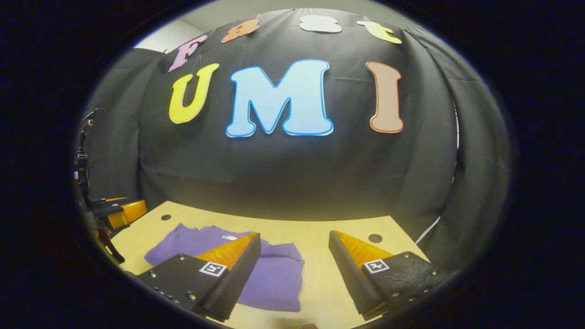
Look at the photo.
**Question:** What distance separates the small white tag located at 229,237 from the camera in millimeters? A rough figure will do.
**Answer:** 373 mm

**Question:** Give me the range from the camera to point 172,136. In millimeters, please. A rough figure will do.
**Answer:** 467 mm

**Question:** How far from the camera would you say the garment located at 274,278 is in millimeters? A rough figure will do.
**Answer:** 232 mm

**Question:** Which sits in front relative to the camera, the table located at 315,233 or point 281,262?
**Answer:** Point 281,262

